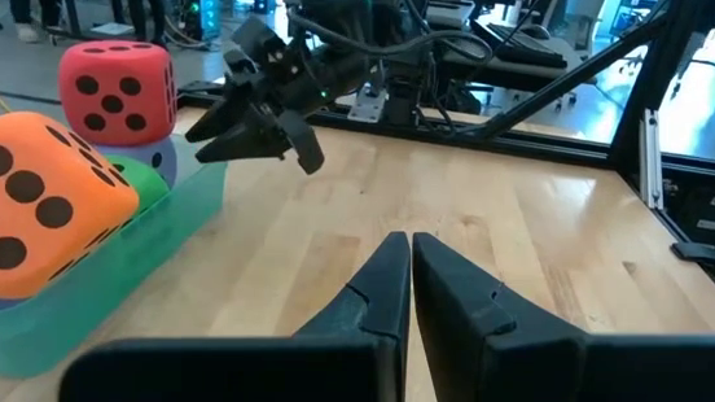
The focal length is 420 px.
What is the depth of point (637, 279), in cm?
43.4
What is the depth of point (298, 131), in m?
0.35
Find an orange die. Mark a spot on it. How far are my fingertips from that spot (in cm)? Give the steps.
Where the fingertips would meet: at (409, 246), depth ≈ 11.0 cm
Orange die: at (25, 215), depth ≈ 22.5 cm
Forward = object depth - fingertip depth = 22.5 - 11.0 = 11.5 cm
Right of the fingertips ≈ -19.8 cm
Down from the fingertips ≈ 0.4 cm
Distance = √(forward² + right² + down²) = √(11.5² + (-19.8)² + 0.4²) = 22.9 cm
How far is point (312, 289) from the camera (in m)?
0.37
